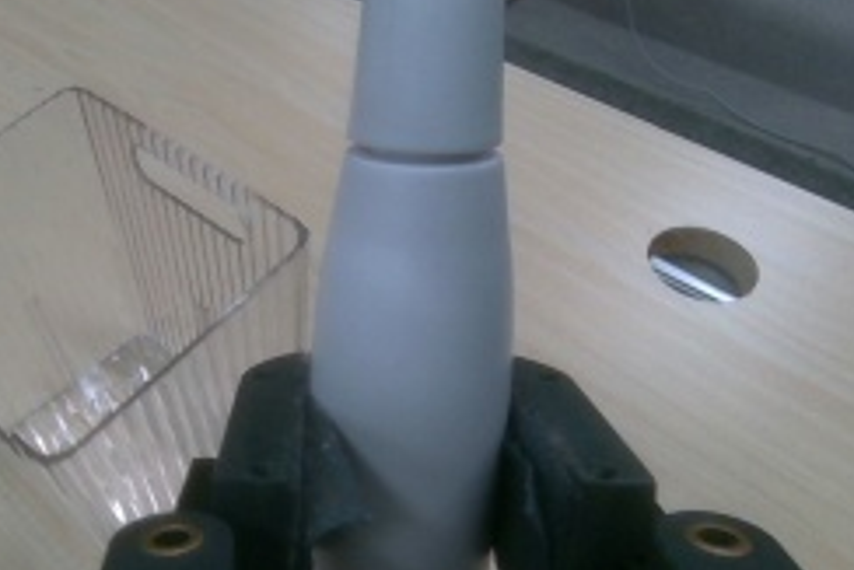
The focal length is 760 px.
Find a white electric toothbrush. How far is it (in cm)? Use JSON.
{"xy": [407, 372], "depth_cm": 8.2}
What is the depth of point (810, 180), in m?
1.25
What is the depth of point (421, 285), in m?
0.08
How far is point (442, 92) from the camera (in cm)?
7.6
